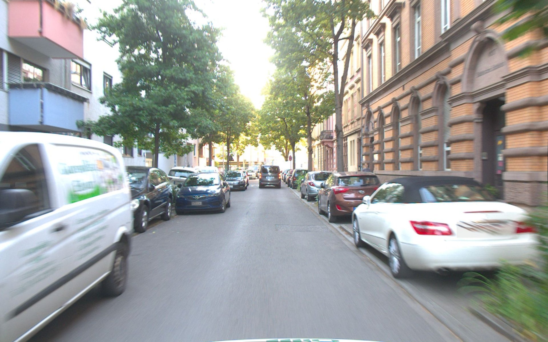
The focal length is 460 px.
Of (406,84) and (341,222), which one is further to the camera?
(406,84)

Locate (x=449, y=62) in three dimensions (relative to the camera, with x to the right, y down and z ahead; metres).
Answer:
(6.27, -3.70, 16.88)

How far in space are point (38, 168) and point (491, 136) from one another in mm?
14119

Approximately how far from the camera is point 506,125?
12363 millimetres

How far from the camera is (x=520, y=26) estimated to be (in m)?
4.10

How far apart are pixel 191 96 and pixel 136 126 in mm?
3661

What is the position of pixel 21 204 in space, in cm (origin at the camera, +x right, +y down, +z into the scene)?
(-184, 25, 330)

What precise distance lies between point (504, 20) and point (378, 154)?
24122mm

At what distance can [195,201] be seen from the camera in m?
16.3

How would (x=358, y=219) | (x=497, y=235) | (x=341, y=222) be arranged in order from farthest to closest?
(x=341, y=222) → (x=358, y=219) → (x=497, y=235)

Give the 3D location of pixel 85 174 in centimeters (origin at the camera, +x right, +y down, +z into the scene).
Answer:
(-201, 6, 479)

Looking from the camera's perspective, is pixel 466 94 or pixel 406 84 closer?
pixel 466 94

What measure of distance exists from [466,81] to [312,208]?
7.58m

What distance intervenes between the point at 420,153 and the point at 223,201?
9.97 meters

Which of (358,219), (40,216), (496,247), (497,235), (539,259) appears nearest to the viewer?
(40,216)

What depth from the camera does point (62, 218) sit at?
13.3 ft

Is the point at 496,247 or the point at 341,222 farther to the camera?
the point at 341,222

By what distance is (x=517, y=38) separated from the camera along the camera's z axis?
4.20m

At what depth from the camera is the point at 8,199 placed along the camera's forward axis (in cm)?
320

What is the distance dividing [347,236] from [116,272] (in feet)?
20.7

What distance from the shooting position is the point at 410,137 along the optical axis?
21727mm

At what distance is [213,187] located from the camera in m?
17.1

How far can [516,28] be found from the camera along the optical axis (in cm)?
410
